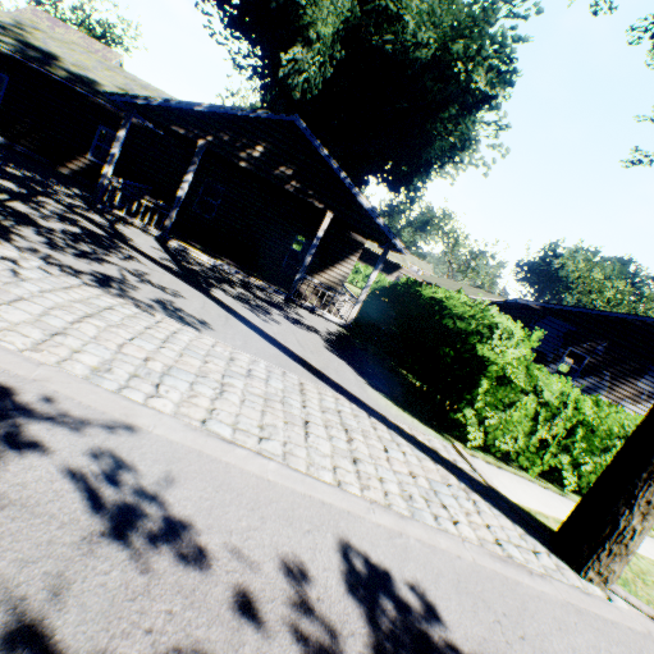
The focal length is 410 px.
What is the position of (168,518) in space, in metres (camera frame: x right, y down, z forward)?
(-1.29, 1.55, 3.33)

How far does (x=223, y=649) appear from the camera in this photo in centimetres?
262

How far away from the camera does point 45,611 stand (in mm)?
2320

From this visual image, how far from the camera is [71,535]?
279 centimetres

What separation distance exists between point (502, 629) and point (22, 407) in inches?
196

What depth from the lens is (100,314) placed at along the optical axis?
615 cm

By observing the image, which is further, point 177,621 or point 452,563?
point 452,563

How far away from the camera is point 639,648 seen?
5.06 m

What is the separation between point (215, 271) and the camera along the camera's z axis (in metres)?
13.9

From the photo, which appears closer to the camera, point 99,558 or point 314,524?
point 99,558

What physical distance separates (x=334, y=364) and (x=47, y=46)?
2078 centimetres

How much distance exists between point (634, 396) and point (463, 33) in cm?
1891

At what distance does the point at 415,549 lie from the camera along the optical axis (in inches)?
182

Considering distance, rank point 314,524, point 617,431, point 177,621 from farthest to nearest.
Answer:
point 617,431 → point 314,524 → point 177,621

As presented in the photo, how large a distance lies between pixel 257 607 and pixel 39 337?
12.8 feet

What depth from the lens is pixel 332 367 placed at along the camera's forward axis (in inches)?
389

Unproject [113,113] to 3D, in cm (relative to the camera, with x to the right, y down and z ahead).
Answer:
(-948, -946, 1762)

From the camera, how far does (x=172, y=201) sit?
61.6 ft

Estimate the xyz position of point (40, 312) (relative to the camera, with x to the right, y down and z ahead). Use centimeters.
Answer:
(-376, -19, 527)

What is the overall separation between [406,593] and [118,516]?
2672mm

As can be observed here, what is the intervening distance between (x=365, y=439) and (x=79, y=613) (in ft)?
15.5

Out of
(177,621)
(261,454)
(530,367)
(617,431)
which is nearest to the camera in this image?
(177,621)

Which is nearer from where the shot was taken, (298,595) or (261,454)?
(298,595)
